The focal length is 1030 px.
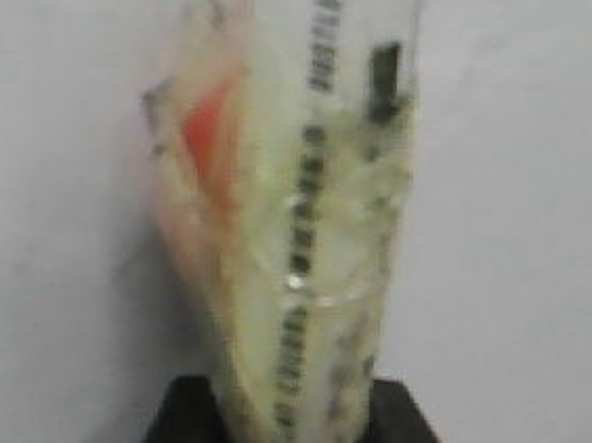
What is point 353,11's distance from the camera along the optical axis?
83 millimetres

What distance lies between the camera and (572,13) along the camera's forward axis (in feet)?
0.420

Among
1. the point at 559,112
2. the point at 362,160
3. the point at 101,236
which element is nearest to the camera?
the point at 362,160

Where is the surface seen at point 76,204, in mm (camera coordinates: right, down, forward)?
(-23, -2, 110)

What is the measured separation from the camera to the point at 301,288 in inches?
3.60

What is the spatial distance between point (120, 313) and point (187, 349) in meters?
0.010

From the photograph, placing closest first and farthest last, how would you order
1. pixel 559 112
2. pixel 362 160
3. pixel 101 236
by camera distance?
pixel 362 160 < pixel 101 236 < pixel 559 112

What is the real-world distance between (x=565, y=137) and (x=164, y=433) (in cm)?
6.9

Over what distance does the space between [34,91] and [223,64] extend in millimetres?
21

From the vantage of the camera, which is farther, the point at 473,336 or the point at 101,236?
the point at 473,336

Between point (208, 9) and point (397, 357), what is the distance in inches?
2.35

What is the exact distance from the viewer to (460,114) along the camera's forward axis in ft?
0.418

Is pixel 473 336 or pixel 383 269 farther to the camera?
pixel 473 336

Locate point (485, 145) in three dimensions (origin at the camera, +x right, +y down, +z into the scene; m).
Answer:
(0.024, -0.010, 0.132)

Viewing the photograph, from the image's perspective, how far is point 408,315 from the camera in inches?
5.44

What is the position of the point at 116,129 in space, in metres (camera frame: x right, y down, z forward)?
(-0.019, -0.010, 0.108)

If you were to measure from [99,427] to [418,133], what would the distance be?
5.2 centimetres

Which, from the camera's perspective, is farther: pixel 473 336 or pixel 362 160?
pixel 473 336

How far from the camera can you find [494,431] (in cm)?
15.6

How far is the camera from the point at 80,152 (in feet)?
0.354

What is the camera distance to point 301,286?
0.091 m

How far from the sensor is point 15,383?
0.116m

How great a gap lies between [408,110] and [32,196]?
43mm
